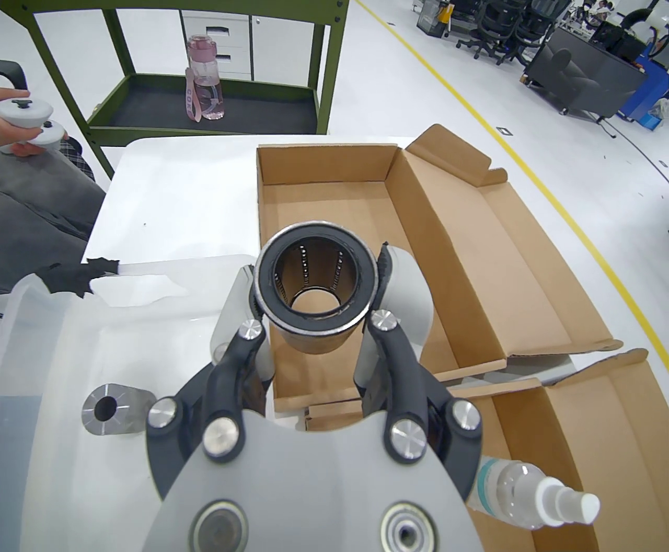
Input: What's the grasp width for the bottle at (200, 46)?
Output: 7 centimeters
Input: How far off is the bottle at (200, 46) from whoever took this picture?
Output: 63 centimeters.
